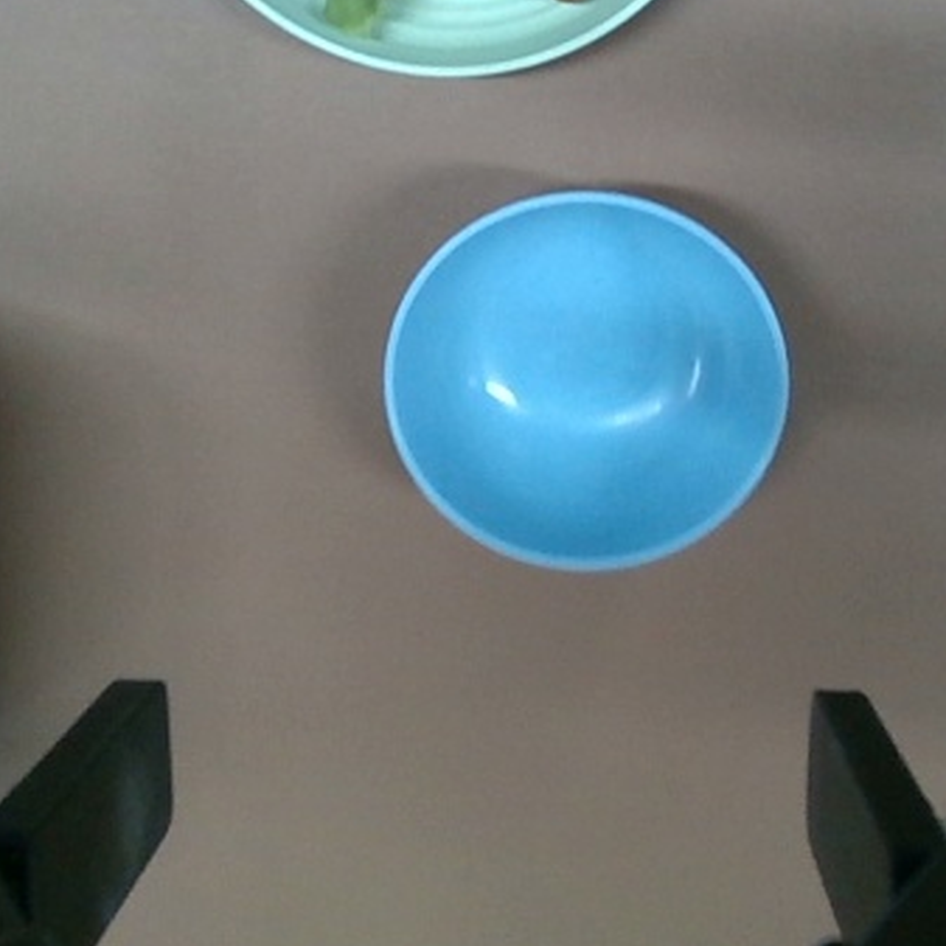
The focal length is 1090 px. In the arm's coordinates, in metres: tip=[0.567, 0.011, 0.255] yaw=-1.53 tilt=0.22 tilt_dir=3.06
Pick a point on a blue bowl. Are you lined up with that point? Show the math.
Blue bowl: pixel (585, 346)
Going straight down, the gripper lands at: (546, 305)
Offset right in the picture: about 0.013 m
Offset up in the picture: about -0.018 m
Picture right, in the arm's axes = (cos(yaw), sin(yaw)) = (cos(-1.53), sin(-1.53)) = (0.041, -0.999)
Picture up, in the arm's axes = (-sin(yaw), cos(yaw)) = (0.999, 0.041)
Move = offset right * picture right + offset up * picture up = 0.013 * (0.041, -0.999) + (-0.018) * (0.999, 0.041) = (-0.017, -0.014) m
New position = tip + move = (0.567, 0.011) + (-0.017, -0.014) = (0.550, -0.003) m
Distance to move = sqrt((-0.017)^2 + (-0.014)^2) = 0.022 m
Lined up (within 0.02 m)? 0.022 >= 0.02, so no
